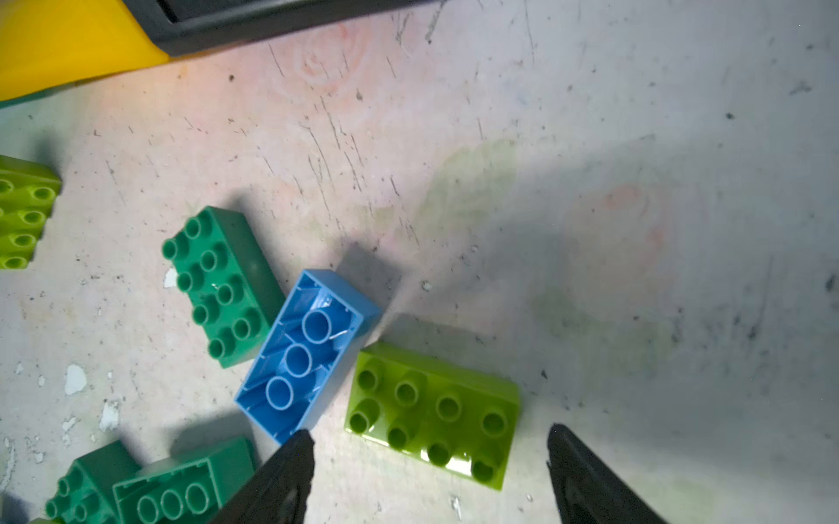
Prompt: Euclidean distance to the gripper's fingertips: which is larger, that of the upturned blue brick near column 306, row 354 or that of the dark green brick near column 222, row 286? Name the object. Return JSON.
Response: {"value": "dark green brick"}

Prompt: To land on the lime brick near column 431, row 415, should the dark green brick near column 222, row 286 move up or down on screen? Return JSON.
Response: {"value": "down"}

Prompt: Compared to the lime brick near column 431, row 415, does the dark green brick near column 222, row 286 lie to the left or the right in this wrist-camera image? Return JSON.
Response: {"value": "left"}

